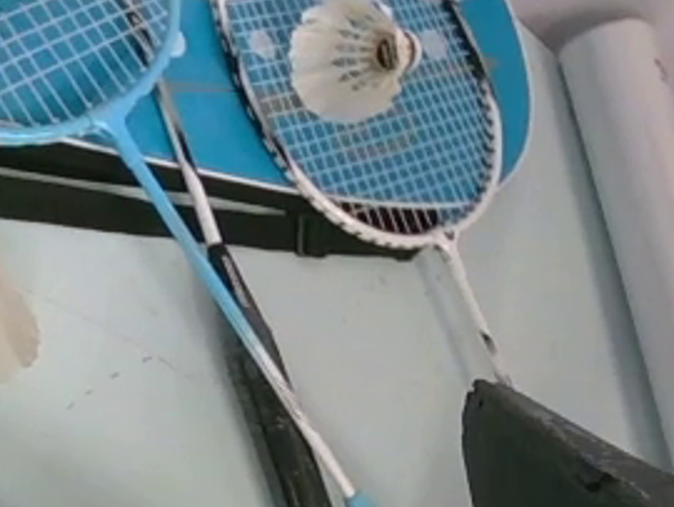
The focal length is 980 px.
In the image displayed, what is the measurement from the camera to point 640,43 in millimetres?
712

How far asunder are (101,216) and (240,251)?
0.082 m

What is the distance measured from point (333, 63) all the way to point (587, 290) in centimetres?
26.5

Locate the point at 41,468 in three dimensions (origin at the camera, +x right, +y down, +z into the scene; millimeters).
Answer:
(-122, 89, 388)

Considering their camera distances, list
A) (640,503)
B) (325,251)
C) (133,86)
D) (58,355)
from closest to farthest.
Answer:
1. (640,503)
2. (58,355)
3. (133,86)
4. (325,251)

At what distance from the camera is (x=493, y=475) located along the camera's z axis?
141mm

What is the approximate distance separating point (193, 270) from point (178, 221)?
0.137 ft

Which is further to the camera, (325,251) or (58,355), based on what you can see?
(325,251)

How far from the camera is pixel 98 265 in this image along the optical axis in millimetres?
436

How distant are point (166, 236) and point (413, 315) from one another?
0.547ft

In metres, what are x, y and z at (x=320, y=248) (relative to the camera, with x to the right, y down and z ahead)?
(-0.010, -0.002, 0.527)

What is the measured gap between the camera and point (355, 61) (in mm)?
522

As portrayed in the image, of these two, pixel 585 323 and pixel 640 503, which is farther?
pixel 585 323

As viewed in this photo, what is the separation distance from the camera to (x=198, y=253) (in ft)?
1.438

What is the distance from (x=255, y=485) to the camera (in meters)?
0.457

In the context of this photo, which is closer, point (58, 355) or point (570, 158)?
point (58, 355)

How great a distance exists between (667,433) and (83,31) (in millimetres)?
456

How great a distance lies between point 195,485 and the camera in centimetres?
43.5

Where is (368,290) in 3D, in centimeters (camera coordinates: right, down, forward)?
(1.6, 2.1, 54.8)

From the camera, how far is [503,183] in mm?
628

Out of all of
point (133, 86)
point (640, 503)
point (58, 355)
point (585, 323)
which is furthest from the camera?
point (585, 323)

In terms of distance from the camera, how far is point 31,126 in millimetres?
405

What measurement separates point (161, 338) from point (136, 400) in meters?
0.033
